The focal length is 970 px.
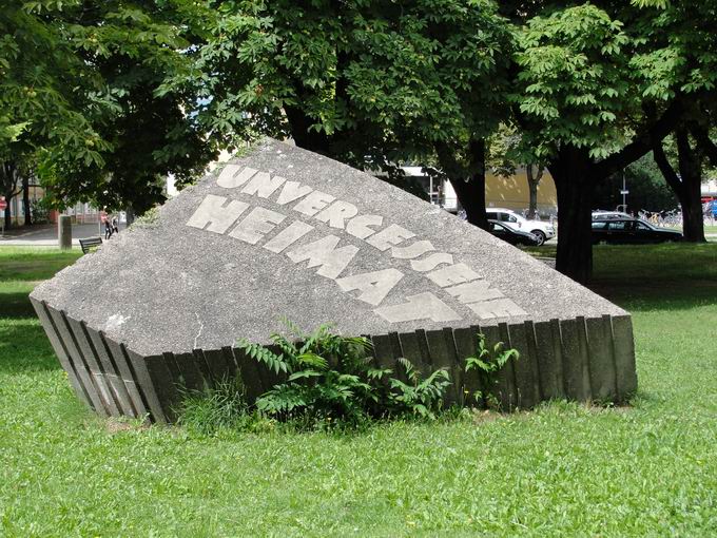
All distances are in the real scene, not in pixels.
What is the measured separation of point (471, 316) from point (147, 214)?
9.91 feet

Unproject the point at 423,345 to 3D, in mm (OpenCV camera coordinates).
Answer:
(459, 541, 6883)

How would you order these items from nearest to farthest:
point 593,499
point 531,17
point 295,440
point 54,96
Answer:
point 593,499 < point 295,440 < point 54,96 < point 531,17

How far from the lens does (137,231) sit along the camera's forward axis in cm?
791

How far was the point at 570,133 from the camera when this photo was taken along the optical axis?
15.7 metres

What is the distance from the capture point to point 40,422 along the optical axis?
23.7ft

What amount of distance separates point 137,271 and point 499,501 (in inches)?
140

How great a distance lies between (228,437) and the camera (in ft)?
21.3

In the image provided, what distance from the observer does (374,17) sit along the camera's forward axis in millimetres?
15930

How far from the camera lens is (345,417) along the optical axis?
22.1 feet

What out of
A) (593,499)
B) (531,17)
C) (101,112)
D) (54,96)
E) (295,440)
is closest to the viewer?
(593,499)

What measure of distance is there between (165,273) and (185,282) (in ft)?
0.63

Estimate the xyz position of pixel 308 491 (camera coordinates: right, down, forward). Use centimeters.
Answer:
(-27, 122, 533)

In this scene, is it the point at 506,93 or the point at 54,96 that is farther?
the point at 506,93

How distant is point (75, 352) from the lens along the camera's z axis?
24.0 feet

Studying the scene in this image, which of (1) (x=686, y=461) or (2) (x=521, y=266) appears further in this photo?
(2) (x=521, y=266)

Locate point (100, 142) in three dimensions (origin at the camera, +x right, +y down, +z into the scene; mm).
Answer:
(-3225, -1576, 12172)

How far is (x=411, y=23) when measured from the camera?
51.5ft

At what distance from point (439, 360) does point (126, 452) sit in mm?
2249

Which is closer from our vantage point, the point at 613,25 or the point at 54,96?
the point at 54,96

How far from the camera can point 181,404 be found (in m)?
6.72

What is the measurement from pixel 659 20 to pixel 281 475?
40.6 feet

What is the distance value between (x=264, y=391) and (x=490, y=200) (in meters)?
61.8
